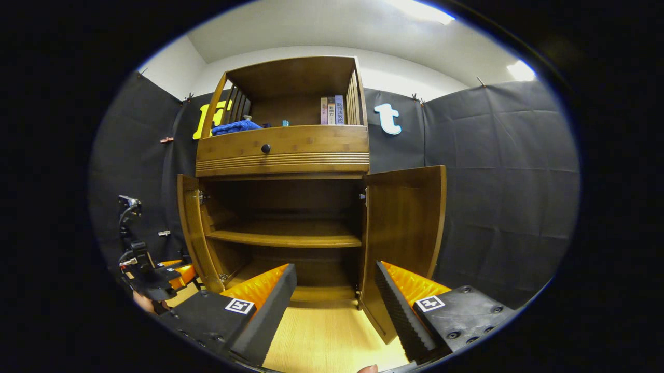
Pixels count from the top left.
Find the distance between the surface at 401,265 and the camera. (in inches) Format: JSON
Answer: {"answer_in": 9.9}
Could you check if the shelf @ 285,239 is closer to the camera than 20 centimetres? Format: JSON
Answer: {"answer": false}
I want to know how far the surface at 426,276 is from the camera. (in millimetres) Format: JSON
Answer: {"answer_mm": 179}
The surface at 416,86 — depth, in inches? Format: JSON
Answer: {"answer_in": 43.2}
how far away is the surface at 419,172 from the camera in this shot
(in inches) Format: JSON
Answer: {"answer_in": 8.3}
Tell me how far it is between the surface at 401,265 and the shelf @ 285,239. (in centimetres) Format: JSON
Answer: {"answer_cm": 35.8}
